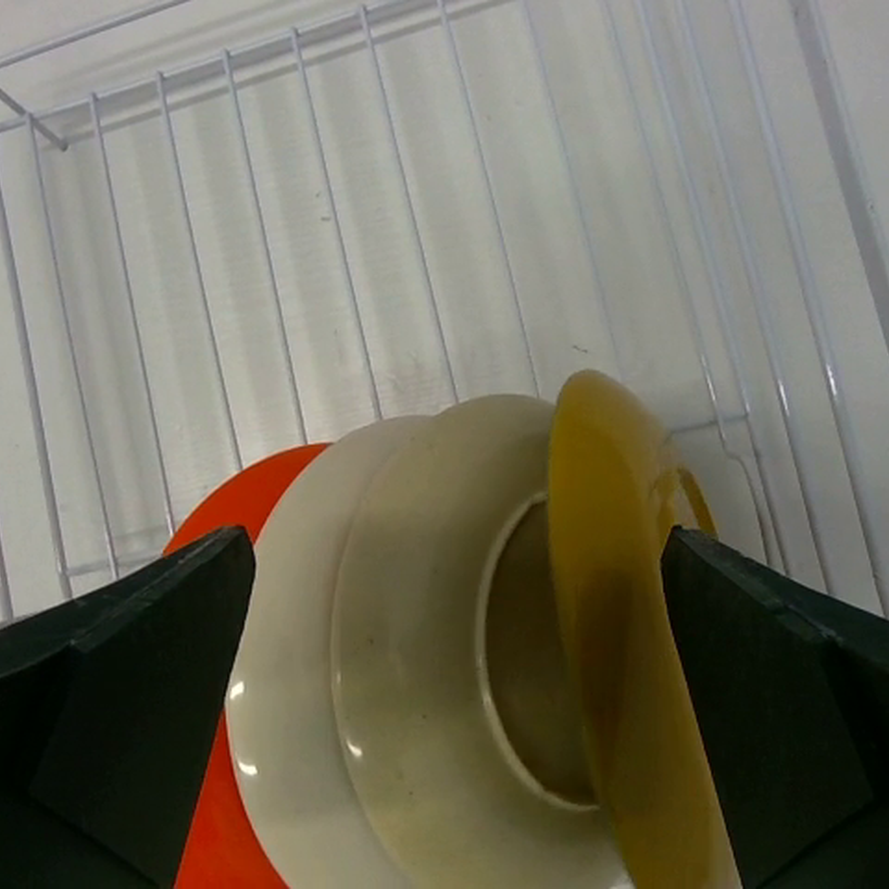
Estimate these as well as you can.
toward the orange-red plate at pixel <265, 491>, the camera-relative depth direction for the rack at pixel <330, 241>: closer
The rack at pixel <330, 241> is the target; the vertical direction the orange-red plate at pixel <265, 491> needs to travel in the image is up.
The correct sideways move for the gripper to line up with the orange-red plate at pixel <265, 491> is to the left.
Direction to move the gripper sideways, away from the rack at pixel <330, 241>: right.
